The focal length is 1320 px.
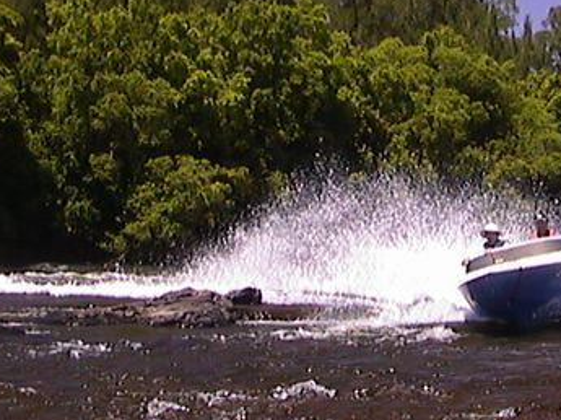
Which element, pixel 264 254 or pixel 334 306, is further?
pixel 264 254

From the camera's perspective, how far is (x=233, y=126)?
191 ft

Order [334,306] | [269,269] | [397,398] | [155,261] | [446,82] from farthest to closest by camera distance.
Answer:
[446,82], [155,261], [269,269], [334,306], [397,398]

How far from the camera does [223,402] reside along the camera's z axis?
19071 millimetres

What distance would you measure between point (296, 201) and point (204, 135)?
497cm

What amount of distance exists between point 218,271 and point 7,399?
3066 cm

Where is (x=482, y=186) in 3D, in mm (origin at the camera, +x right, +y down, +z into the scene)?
(9419, -1106, 61335)

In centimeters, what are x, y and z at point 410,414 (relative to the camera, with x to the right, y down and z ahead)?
(181, 285, 1827)

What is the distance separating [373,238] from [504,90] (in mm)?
22251

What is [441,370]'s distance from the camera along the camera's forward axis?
74.5 ft

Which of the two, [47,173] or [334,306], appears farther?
[47,173]

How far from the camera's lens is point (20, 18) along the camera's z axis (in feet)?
215

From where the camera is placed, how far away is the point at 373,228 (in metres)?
51.5

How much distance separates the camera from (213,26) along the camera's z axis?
2431 inches

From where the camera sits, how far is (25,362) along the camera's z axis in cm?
2315

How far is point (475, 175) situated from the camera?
2439 inches

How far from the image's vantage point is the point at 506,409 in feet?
61.2

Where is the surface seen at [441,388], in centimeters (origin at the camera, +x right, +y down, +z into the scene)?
(254, 281, 2064)

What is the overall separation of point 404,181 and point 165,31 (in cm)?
1279

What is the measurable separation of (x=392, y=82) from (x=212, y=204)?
1458cm

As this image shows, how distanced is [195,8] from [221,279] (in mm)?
27082

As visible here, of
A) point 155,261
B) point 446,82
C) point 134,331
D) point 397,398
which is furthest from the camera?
point 446,82

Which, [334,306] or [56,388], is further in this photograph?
[334,306]
